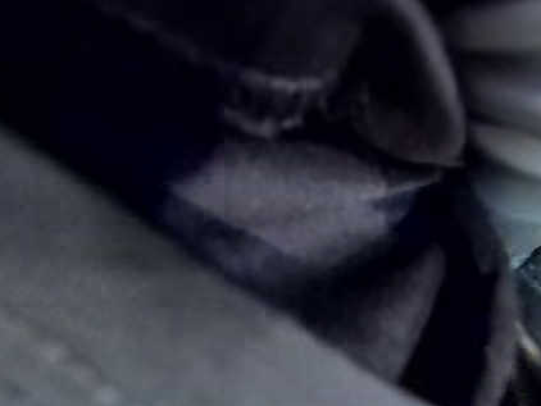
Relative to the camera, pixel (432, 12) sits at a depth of 0.065m.
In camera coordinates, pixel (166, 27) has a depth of 0.082m.
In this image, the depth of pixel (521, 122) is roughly 0.081m.
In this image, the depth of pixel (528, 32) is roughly 0.065m.
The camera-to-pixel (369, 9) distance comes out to 0.069m.
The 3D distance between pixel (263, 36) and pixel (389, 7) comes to 0.028m.
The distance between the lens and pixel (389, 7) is 0.066m.
